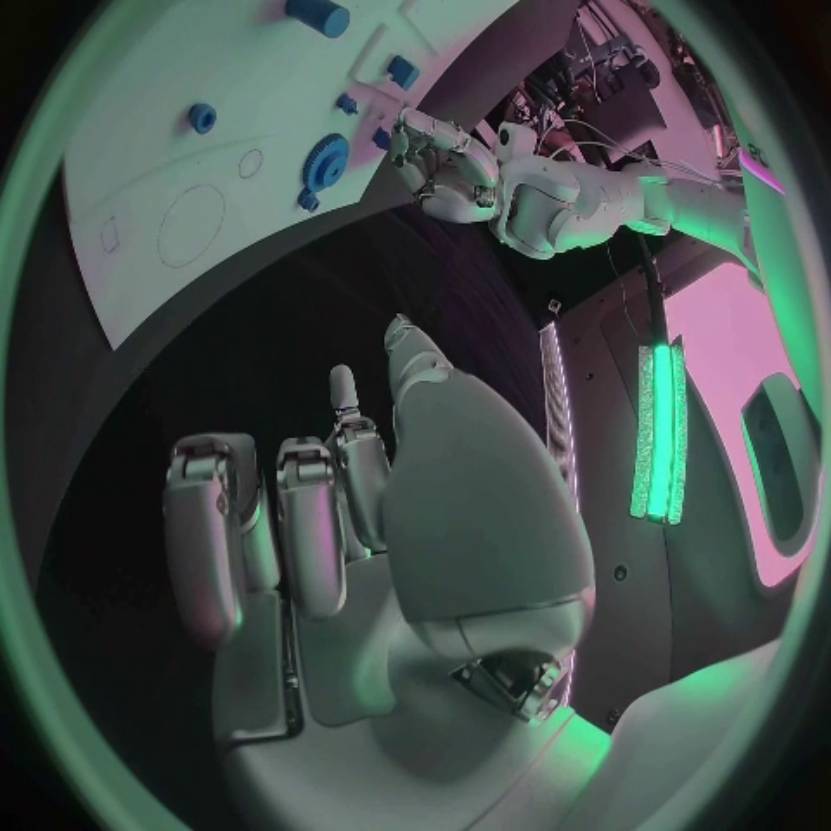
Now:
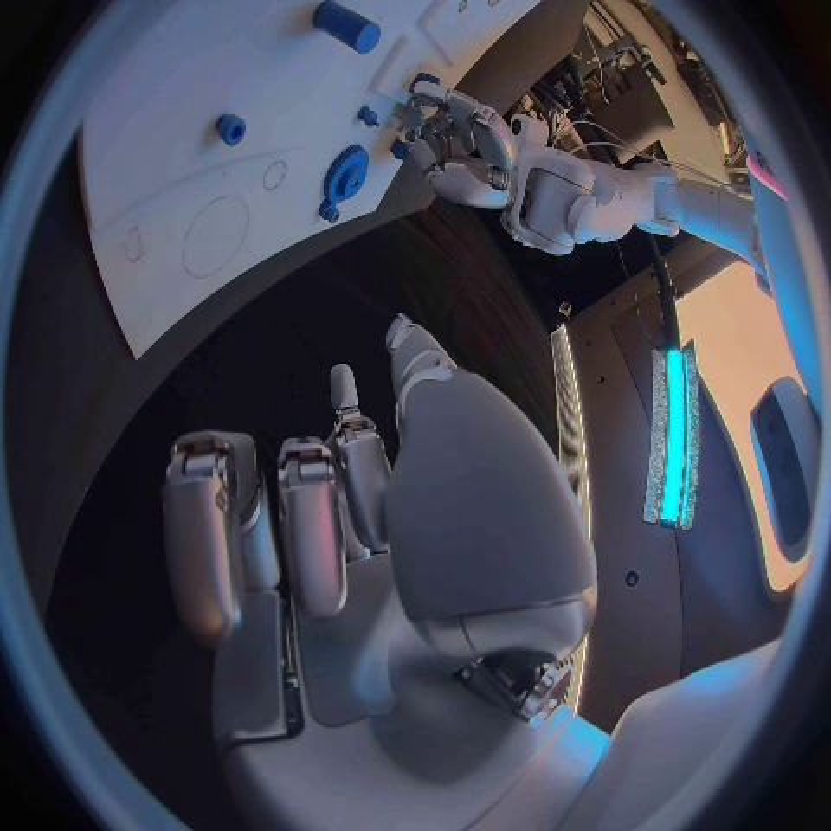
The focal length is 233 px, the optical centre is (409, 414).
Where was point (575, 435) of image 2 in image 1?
[563, 430]
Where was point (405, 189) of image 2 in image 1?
[391, 181]
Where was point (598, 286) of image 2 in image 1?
[587, 284]
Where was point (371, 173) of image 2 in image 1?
[352, 162]
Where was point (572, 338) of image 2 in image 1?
[560, 335]
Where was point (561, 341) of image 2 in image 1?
[550, 338]
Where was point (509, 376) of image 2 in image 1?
[497, 372]
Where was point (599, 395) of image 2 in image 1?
[587, 392]
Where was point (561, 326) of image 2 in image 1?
[550, 323]
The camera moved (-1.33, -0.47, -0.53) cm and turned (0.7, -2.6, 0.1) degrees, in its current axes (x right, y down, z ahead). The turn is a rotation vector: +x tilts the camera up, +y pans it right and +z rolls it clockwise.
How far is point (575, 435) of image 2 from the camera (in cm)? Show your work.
Match in image 1: (563, 430)
Lens distortion: too large to triangulate
Depth by eye ≈ 152.0 cm
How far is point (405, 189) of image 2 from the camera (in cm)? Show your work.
Match in image 1: (391, 181)
Lens distortion: small
Corrected for the turn = (391, 181) rotated by (-0.7, 2.6, -0.1) degrees = (401, 187)
Parallax in x = 401 − 405 = -4 px, too small to triangulate
Depth by eye ≈ 41.0 cm
